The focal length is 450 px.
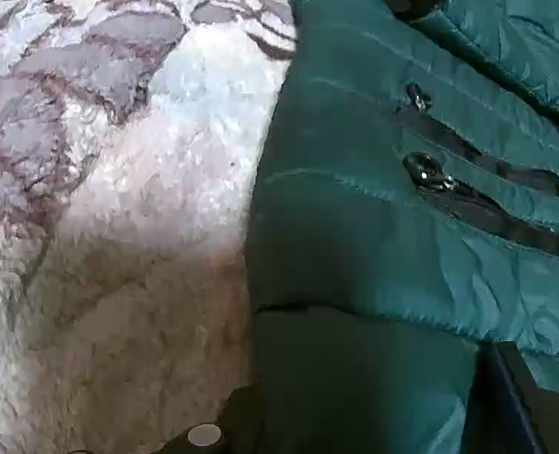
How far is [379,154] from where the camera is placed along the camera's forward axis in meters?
0.138

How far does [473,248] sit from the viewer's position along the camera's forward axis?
122 millimetres

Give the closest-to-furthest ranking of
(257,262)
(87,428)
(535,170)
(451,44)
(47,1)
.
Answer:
1. (87,428)
2. (257,262)
3. (47,1)
4. (535,170)
5. (451,44)

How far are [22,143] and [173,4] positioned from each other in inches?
4.10

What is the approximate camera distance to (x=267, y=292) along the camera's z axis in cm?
10.5

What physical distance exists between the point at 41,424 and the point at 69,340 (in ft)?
0.069

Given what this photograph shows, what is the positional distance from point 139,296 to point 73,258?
2.0 centimetres

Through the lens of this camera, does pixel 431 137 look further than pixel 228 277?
Yes

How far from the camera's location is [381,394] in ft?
0.287

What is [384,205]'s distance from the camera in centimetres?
12.1

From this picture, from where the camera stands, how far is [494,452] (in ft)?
0.287

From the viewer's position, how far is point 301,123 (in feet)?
0.462

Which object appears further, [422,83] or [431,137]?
[422,83]

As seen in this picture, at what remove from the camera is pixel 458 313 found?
0.348 feet

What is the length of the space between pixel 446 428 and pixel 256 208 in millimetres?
74

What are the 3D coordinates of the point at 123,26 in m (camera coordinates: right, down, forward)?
(-0.065, -0.077, 0.159)

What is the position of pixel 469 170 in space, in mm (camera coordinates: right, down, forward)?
(71, -22, 158)

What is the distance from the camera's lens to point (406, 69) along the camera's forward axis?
188 millimetres

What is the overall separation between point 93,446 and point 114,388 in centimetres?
1.5

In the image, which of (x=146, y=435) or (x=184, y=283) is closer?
(x=146, y=435)

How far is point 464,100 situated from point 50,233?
18.3 cm

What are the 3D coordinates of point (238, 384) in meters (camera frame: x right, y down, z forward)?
(-0.012, 0.038, 0.108)

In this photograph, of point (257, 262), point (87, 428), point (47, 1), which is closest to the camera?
point (87, 428)
